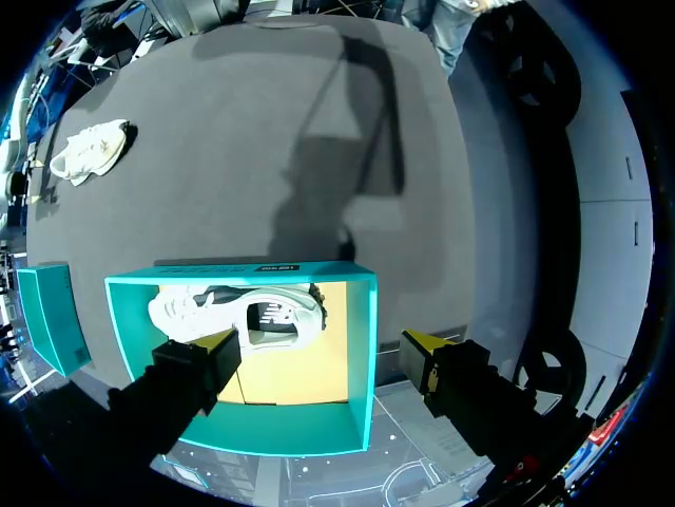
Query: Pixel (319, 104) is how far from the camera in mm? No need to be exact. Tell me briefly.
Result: From the lens, pixel (319, 104) is about 342 mm away.
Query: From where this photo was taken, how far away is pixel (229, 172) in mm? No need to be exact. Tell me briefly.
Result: Along the camera's viewing axis, pixel (229, 172) is 335 mm out.
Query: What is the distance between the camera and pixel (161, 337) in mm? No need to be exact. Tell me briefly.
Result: The distance from the camera to pixel (161, 337) is 316 mm.
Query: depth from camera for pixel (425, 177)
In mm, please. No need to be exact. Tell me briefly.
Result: The distance between the lens and pixel (425, 177) is 374 mm.
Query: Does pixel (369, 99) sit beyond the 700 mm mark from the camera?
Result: No
